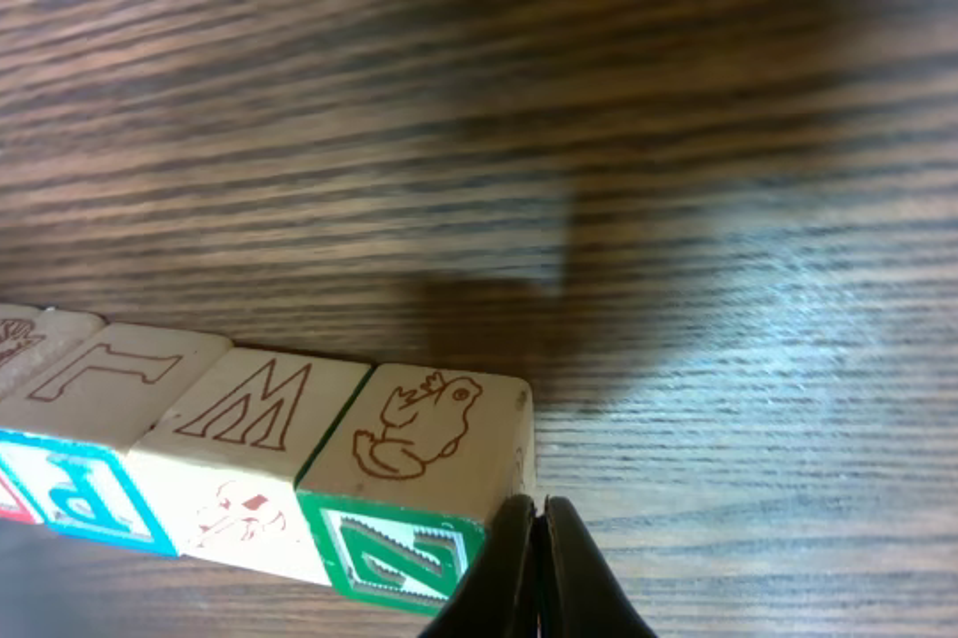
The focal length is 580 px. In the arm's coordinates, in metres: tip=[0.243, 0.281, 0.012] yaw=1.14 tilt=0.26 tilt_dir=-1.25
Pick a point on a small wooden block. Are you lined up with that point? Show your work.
Small wooden block: at (424, 459)
Where the gripper would land: (556, 438)
Error right in the picture ≈ -0.017 m
Error up in the picture ≈ 0.013 m, ignoring height (the point only appears below the landing spot because of the viewpoint)
Picture right, in the arm's axes = (cos(yaw), sin(yaw)) = (cos(1.14), sin(1.14)) = (0.418, 0.909)
Picture up, in the arm's axes = (-sin(yaw), cos(yaw)) = (-0.909, 0.418)
Move = error right × picture right + error up × picture up = -0.017 × (0.418, 0.909) + 0.013 × (-0.909, 0.418) = (-0.019, -0.010) m
Target = tip + move = (0.243, 0.281) + (-0.019, -0.010) = (0.224, 0.271) m
Distance to move = √((-0.019)² + (-0.010)²) = 0.021 m
Lined up (within 0.02 m)? 0.021 ≥ 0.02, so no
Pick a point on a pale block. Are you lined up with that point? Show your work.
Pale block: at (57, 433)
Where the gripper would land: (556, 438)
Error right in the picture ≈ -0.079 m
Error up in the picture ≈ 0.013 m
Picture right, in the arm's axes = (cos(yaw), sin(yaw)) = (cos(1.14), sin(1.14)) = (0.418, 0.909)
Picture up, in the arm's axes = (-sin(yaw), cos(yaw)) = (-0.909, 0.418)
Move = error right × picture right + error up × picture up = -0.079 × (0.418, 0.909) + 0.013 × (-0.909, 0.418) = (-0.045, -0.066) m
Target = tip + move = (0.243, 0.281) + (-0.045, -0.066) = (0.198, 0.215) m
Distance to move = √((-0.045)² + (-0.066)²) = 0.080 m
Lined up (within 0.02 m)? 0.080 ≥ 0.02, so no
